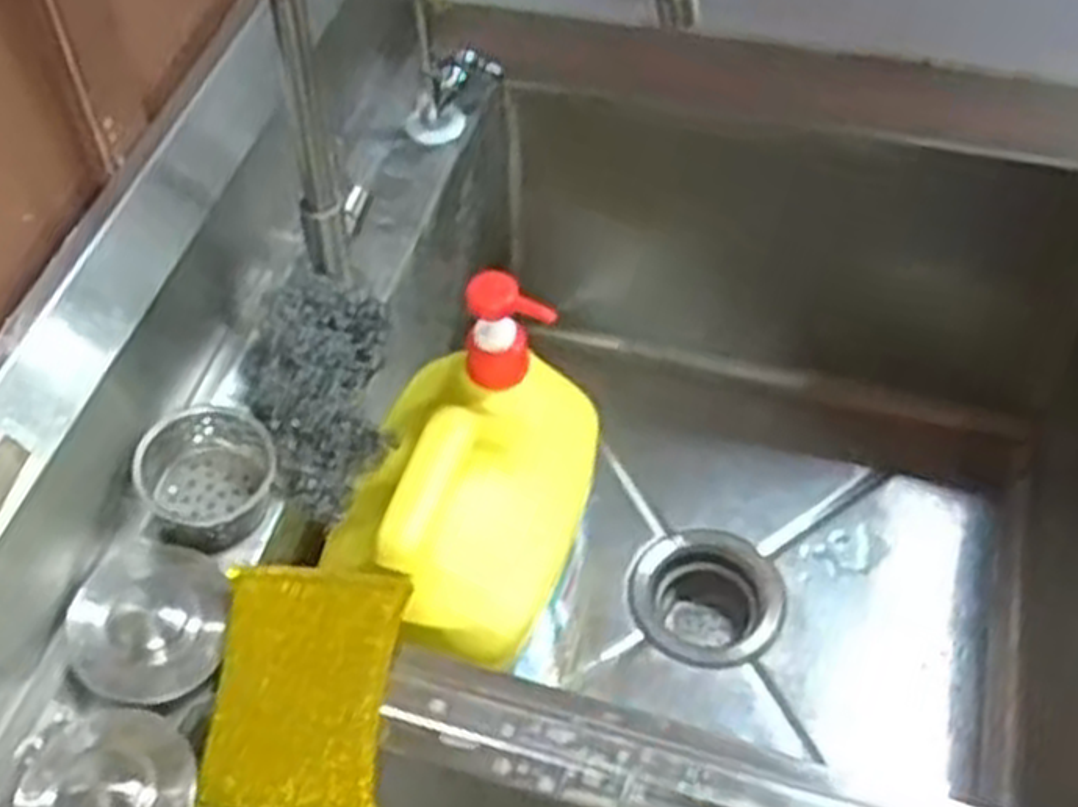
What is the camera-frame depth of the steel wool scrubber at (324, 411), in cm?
71.4
